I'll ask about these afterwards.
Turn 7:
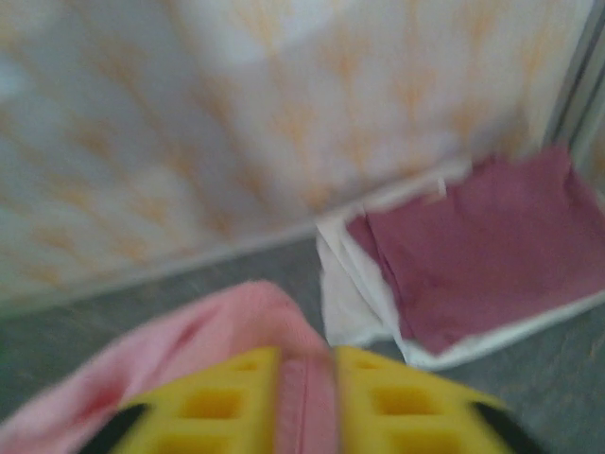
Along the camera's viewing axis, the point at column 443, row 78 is forty-one centimetres out.
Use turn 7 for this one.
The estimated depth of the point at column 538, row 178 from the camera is forty-one centimetres.
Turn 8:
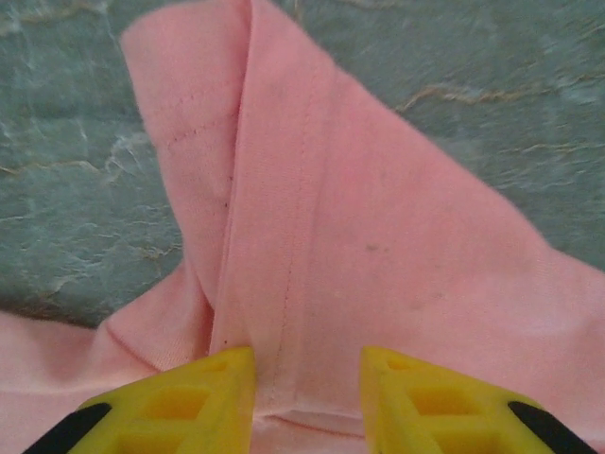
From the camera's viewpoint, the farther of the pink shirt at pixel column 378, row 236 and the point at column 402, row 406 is the pink shirt at pixel column 378, row 236.
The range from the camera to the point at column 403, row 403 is six centimetres.
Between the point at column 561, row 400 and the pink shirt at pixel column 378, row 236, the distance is seven centimetres.
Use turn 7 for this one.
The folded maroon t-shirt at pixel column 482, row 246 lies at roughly forty centimetres from the camera.
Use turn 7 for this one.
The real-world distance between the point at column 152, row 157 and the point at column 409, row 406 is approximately forty-two centimetres.
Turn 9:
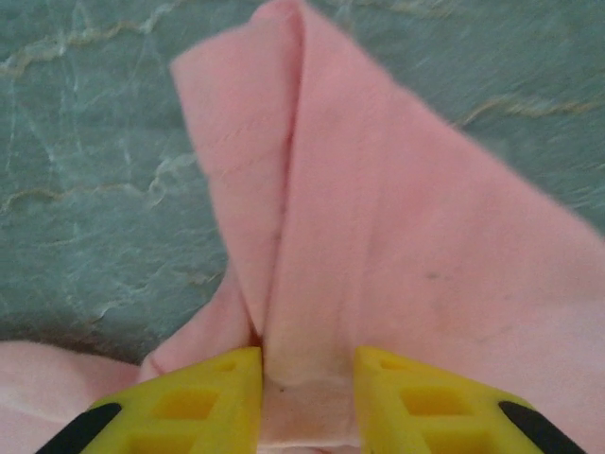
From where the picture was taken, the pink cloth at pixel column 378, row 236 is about nine centimetres away.
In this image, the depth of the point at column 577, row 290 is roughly nine centimetres.
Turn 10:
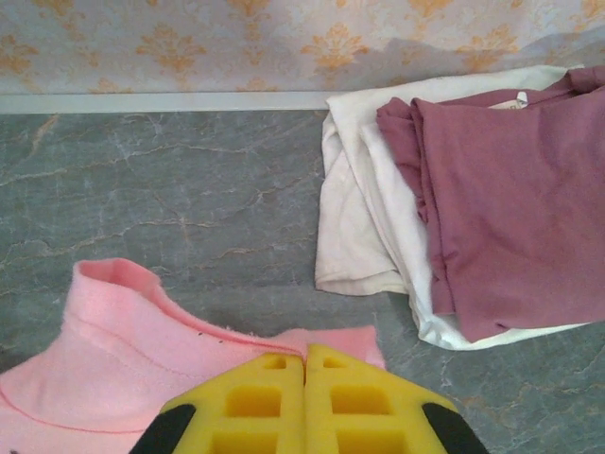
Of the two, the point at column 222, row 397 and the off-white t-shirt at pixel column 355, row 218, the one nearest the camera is the point at column 222, row 397.
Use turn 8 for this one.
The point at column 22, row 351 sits ten centimetres from the camera.
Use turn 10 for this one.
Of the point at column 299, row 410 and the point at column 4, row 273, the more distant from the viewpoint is the point at column 4, row 273.
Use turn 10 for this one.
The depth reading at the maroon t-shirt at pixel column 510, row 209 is twenty-eight centimetres.
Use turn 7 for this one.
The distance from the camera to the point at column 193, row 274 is fifty-two centimetres.
